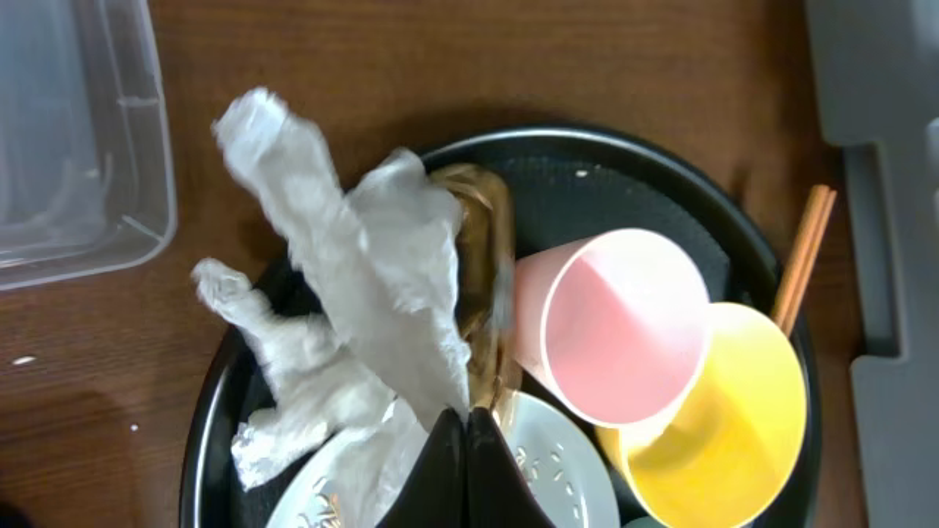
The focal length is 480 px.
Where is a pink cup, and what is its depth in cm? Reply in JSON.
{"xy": [611, 291], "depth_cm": 22.9}
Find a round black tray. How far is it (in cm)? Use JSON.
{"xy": [594, 182], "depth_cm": 27.5}
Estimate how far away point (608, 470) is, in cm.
27.4
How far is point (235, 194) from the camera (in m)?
0.221
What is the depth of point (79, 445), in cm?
20.2
